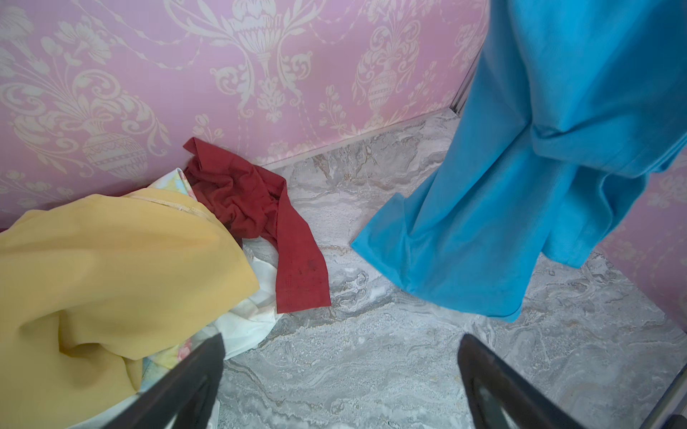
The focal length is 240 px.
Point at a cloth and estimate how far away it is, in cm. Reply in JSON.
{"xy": [242, 191], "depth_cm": 51.5}
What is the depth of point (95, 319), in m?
0.245
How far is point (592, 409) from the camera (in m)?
0.387
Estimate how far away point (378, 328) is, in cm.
42.0
